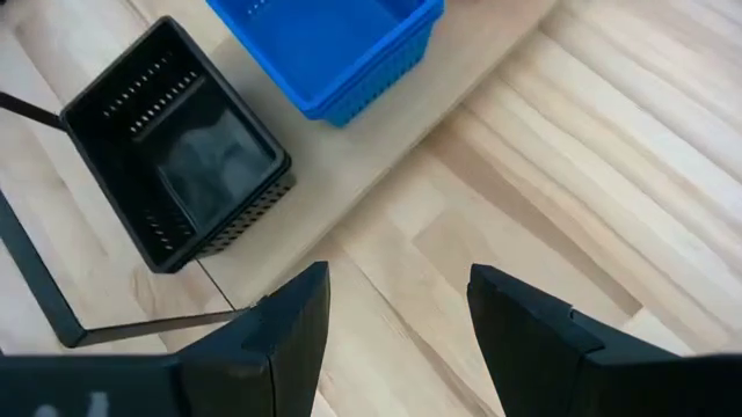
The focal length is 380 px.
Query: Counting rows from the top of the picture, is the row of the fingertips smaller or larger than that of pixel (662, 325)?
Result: smaller
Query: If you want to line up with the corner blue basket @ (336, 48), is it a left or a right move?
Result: left
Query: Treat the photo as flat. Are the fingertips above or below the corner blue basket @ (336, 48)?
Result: below
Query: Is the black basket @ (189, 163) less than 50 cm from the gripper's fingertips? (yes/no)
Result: yes
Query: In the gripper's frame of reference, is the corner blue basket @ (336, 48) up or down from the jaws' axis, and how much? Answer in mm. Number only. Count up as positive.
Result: 75
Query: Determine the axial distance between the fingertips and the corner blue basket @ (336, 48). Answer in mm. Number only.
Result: 245
